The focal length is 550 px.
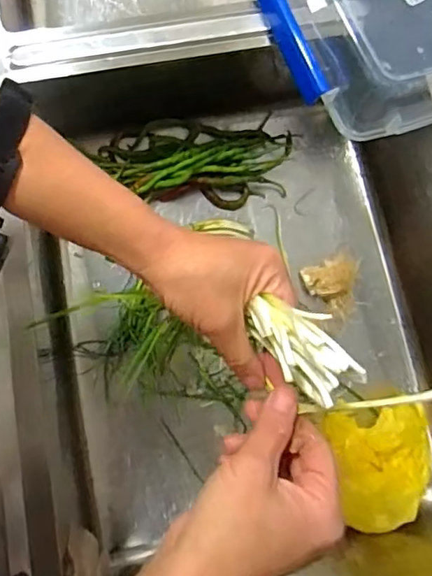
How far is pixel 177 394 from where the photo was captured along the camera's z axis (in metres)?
0.66

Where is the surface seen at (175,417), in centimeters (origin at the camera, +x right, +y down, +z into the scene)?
(-4.9, 14.2, 65.7)

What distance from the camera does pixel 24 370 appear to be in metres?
0.61

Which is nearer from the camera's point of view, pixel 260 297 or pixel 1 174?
pixel 1 174

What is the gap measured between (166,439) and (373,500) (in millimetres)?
220

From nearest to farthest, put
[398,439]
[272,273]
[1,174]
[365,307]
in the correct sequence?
[1,174] < [272,273] < [398,439] < [365,307]

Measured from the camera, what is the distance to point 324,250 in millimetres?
703

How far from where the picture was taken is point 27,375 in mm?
614

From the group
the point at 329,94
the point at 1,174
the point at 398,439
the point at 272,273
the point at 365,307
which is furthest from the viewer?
the point at 365,307

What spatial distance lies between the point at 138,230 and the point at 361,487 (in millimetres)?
429

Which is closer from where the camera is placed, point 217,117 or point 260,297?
point 260,297

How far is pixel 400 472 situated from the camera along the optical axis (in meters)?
0.62

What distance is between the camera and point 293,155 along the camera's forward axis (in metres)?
0.69

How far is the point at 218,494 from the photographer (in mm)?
304

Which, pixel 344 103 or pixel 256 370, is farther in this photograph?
pixel 344 103

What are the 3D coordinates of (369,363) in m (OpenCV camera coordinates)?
(0.173, 0.081, 0.677)

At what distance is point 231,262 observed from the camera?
0.33 meters

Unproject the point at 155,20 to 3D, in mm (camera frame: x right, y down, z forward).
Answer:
(-58, -261, 496)

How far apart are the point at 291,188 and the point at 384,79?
0.27m

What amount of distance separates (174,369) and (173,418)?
0.05 m

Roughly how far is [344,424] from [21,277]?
0.40 m

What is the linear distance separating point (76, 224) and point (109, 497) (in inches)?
16.78

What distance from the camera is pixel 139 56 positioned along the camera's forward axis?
49.3cm
